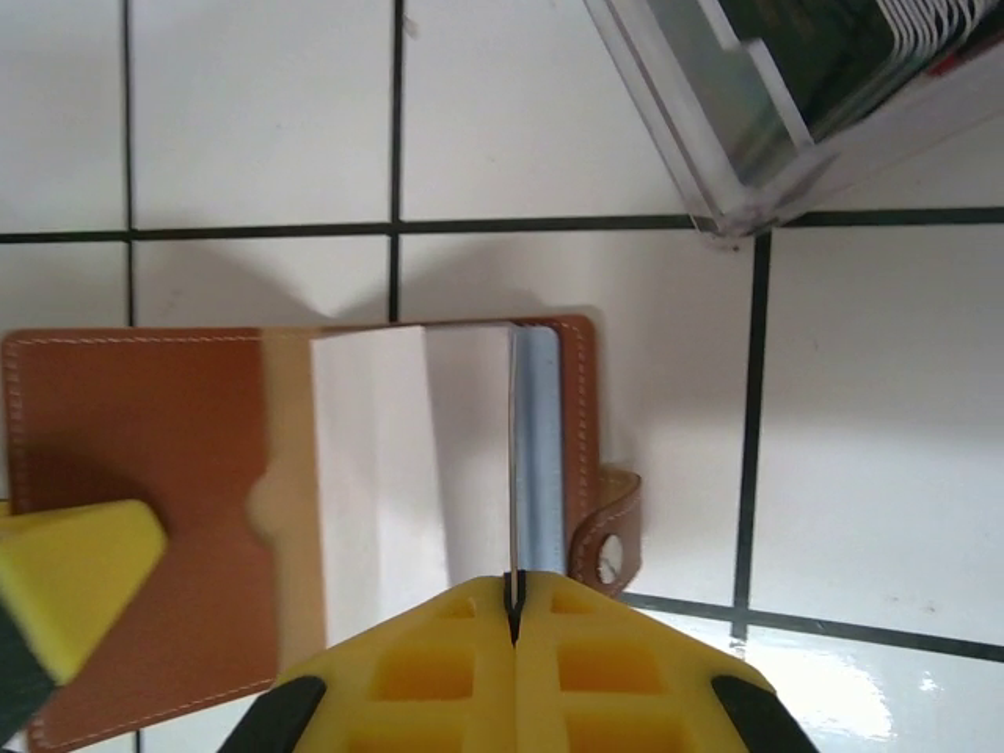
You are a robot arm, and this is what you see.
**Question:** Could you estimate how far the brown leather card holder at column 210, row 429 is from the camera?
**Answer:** The brown leather card holder at column 210, row 429 sits 16.7 centimeters from the camera.

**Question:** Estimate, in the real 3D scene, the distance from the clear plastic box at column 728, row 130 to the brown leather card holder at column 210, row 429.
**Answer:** The estimated distance from the brown leather card holder at column 210, row 429 to the clear plastic box at column 728, row 130 is 15.1 centimeters.

